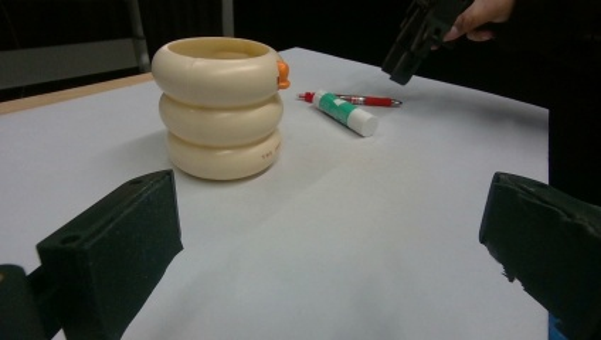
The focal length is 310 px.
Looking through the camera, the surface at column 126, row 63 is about 168.8 cm away.
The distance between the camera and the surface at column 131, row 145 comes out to 29.9 cm.
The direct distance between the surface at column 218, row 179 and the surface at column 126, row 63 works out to 179.3 cm.
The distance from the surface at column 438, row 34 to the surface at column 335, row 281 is 30.8 cm.
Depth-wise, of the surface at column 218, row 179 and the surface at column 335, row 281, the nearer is the surface at column 335, row 281.
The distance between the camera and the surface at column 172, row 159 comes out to 26.1 cm.
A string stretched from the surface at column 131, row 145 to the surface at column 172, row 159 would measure 7.0 cm.
